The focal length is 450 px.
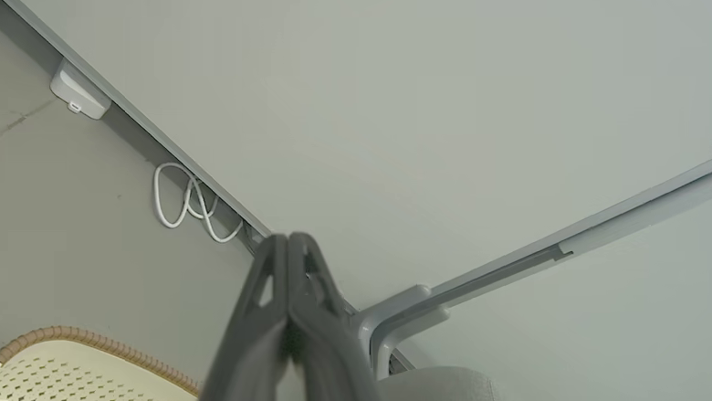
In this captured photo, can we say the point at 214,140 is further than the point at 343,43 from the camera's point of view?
Yes

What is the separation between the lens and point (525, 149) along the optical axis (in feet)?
2.432

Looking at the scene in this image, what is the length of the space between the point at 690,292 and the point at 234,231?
2.905ft

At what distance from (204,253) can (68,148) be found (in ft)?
0.913

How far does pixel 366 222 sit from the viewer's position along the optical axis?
0.829 metres

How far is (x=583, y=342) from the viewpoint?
100.2 cm

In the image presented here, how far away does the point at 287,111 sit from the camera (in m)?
0.704

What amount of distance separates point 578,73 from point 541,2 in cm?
12.0

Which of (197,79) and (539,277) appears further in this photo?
(539,277)

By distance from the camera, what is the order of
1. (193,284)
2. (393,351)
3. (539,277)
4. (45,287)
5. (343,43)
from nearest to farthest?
(45,287) → (343,43) → (193,284) → (539,277) → (393,351)

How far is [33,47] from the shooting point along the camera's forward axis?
672 mm

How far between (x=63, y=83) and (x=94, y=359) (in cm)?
49.4

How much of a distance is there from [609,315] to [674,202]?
0.912ft

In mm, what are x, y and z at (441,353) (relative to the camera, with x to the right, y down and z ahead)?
(197, 353, 1046)

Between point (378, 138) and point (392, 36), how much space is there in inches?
6.29

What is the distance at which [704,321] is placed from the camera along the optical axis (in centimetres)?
94.8

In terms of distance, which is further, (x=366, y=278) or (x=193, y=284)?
(x=366, y=278)

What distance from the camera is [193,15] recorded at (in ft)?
2.025

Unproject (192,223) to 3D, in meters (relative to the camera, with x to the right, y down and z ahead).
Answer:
(-0.297, 0.041, 0.782)

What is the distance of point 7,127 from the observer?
0.565m

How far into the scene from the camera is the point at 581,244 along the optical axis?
0.852 meters

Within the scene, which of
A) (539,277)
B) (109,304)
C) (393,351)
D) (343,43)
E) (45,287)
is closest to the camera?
(45,287)

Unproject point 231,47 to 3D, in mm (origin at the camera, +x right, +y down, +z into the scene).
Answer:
(-182, -226, 645)
